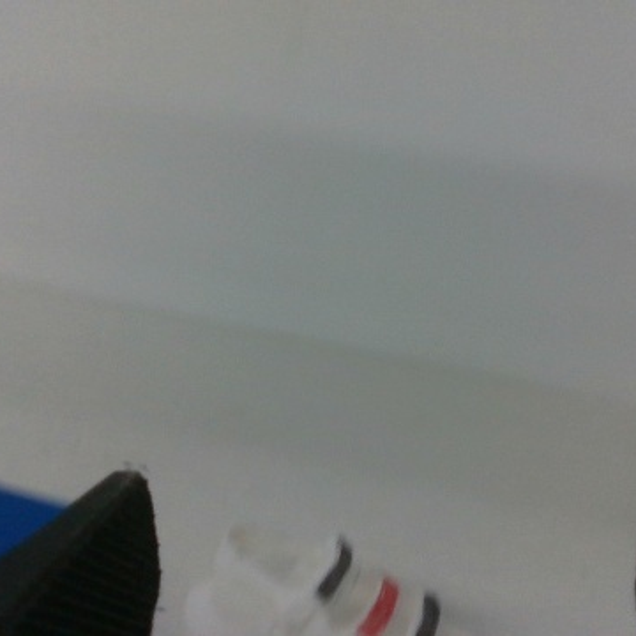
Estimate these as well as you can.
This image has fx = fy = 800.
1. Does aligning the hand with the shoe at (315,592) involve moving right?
no
